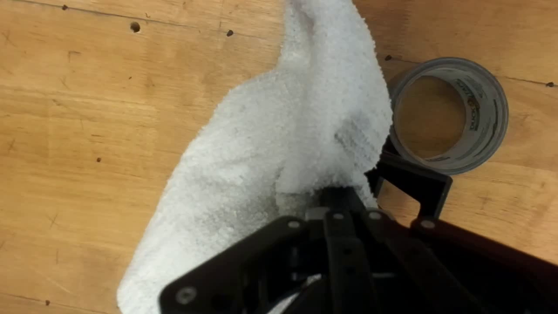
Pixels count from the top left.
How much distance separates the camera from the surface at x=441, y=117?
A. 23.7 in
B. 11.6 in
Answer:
B
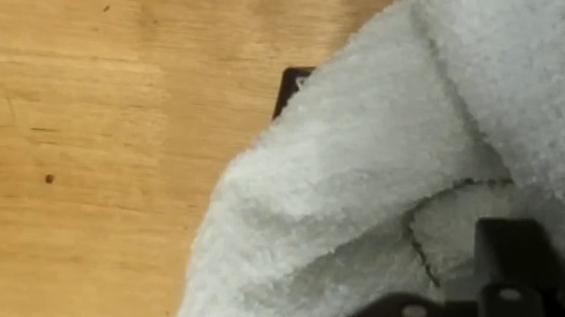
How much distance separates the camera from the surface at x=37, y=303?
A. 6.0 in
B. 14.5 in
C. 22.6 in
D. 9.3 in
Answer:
B
